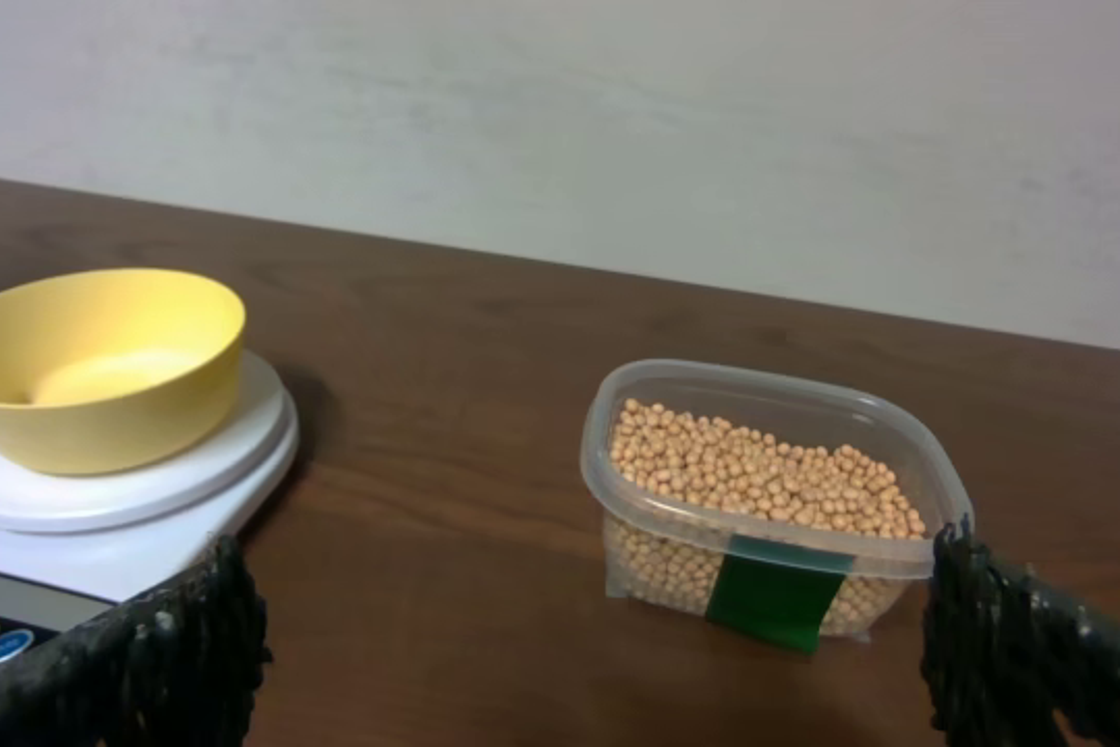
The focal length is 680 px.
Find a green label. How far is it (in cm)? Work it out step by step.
Location: (774, 598)
Endpoints: (720, 569), (828, 605)
Apparent size = sqrt((828 - 720)^2 + (605 - 569)^2) = 114 px
Physical size ≈ 4.6 cm
Distance = focal length * physical size / apparent size = 680 * 4.6 / 114 = 27.4 cm
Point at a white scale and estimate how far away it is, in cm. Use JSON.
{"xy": [50, 546], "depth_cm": 25.9}
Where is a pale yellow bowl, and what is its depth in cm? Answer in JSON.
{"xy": [81, 364], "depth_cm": 31.5}
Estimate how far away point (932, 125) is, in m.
0.52
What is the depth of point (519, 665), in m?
0.27
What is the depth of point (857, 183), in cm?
54.4
